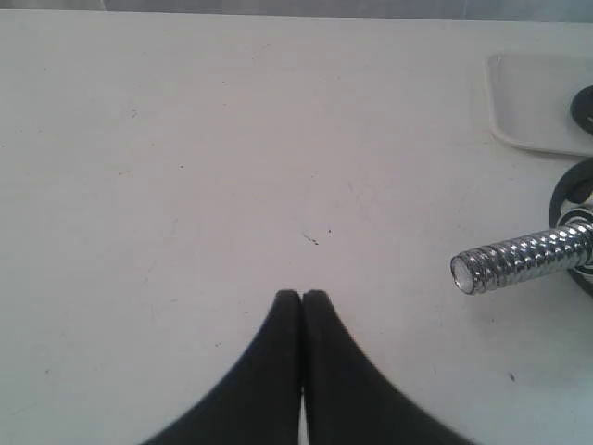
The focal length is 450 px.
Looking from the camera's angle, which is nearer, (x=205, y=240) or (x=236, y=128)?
(x=205, y=240)

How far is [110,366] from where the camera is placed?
261 mm

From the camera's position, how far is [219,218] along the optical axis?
348 mm

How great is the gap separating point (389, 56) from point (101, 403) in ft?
1.59

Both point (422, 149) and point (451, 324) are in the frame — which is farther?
point (422, 149)

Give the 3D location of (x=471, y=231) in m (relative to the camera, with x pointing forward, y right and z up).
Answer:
(0.332, 0.128, -0.021)

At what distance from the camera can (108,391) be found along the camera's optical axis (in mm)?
251

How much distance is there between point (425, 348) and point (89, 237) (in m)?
0.24

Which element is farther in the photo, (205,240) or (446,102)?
(446,102)

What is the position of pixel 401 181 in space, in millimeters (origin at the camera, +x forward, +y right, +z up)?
(377, 88, 17)

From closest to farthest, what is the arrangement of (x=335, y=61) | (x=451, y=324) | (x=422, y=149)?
(x=451, y=324)
(x=422, y=149)
(x=335, y=61)

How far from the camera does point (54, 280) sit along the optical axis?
30.7 cm

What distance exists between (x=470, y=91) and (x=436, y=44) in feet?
0.42

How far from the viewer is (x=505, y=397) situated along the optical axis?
242 millimetres

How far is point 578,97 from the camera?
0.44 meters

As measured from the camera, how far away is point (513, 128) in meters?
0.43

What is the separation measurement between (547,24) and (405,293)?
0.53 m

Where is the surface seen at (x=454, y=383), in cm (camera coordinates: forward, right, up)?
(24.8, 8.6, -9.8)

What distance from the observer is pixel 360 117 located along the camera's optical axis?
458 millimetres

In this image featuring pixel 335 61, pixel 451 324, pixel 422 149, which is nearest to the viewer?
pixel 451 324

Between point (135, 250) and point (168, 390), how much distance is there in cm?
11.0

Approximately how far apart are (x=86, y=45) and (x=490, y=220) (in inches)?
21.41

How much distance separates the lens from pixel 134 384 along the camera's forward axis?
25.3 cm
